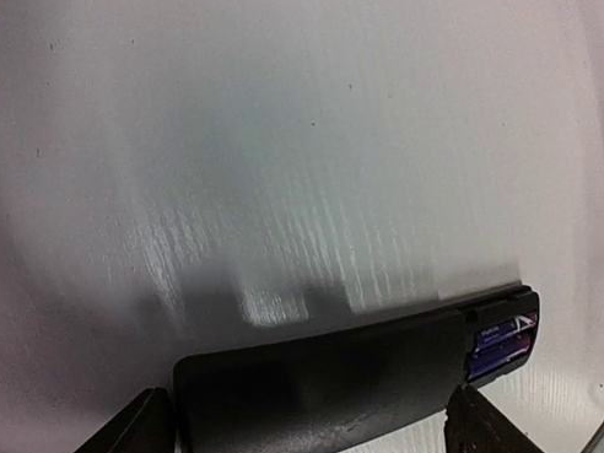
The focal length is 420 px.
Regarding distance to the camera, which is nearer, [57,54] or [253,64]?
[57,54]

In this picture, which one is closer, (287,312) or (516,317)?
(287,312)

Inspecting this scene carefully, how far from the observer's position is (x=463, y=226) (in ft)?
0.467

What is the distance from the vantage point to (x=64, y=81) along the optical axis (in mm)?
79

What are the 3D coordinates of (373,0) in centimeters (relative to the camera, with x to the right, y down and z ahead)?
(2.2, -6.8, 11.2)

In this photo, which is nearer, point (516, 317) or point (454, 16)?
point (454, 16)

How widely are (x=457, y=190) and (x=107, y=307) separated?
0.115 m

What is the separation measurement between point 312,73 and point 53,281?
8.4cm

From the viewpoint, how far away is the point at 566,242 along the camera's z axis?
18.5 cm

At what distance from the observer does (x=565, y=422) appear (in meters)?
0.231

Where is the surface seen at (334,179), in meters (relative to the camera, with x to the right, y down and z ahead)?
(0.009, -0.013, 0.114)

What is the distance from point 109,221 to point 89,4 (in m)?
0.051

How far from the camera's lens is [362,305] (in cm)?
12.5

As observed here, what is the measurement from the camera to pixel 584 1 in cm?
17.9

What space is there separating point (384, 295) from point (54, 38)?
0.116 metres

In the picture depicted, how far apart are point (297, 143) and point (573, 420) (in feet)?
0.957

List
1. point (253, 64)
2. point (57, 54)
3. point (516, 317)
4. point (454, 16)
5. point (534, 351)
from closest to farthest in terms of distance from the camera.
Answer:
point (57, 54), point (253, 64), point (454, 16), point (516, 317), point (534, 351)

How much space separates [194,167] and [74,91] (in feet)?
0.111

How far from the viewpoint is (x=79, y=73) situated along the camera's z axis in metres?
0.080

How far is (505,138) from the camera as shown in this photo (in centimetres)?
14.9

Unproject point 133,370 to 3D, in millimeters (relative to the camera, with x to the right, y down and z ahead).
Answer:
(-42, 36, 95)

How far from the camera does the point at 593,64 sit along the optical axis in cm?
18.6

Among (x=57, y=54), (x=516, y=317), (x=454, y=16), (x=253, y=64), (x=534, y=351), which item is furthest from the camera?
(x=534, y=351)
